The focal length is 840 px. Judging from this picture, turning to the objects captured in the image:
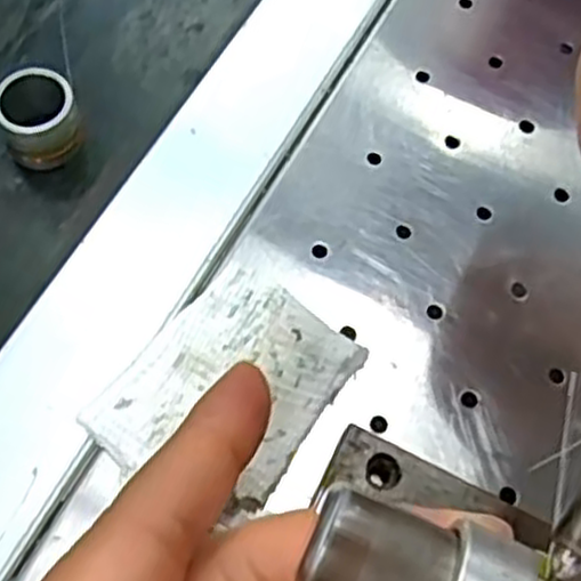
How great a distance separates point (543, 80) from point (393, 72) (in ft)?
0.17

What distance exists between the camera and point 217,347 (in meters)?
0.24

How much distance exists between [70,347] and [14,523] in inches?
1.96

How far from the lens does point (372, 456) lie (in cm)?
22.8

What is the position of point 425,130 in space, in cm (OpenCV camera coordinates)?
(4.5, -5.4, 28.2)

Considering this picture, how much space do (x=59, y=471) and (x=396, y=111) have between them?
157mm

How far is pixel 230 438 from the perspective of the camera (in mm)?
167

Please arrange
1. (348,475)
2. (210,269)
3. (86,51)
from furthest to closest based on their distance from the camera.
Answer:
(86,51) > (210,269) > (348,475)

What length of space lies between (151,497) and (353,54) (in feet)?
0.61

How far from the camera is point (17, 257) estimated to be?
0.26 meters

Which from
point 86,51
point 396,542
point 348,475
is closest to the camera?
point 396,542

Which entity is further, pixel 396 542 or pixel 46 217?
pixel 46 217

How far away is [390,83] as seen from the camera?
28.8cm

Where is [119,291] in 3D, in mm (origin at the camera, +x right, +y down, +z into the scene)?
(-52, 0, 254)

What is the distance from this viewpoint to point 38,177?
27.1 centimetres

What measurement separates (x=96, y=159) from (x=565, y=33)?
0.567 ft

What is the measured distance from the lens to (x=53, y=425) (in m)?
0.23

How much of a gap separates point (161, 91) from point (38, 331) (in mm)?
94

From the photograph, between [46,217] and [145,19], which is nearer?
[46,217]

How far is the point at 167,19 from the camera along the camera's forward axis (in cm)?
29.7

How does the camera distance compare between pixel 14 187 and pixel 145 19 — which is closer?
pixel 14 187

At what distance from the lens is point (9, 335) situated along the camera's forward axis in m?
0.25

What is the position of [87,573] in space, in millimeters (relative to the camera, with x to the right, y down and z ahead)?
(-34, 47, 141)
